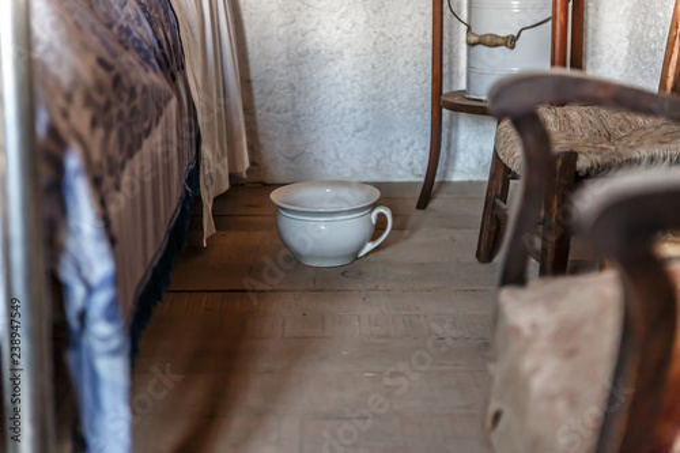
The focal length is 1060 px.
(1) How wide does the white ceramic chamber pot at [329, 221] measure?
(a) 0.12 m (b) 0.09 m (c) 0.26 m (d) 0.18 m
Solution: c
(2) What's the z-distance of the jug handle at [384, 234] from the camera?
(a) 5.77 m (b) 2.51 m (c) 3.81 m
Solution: b
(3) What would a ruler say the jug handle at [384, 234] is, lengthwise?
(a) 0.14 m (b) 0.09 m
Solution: a
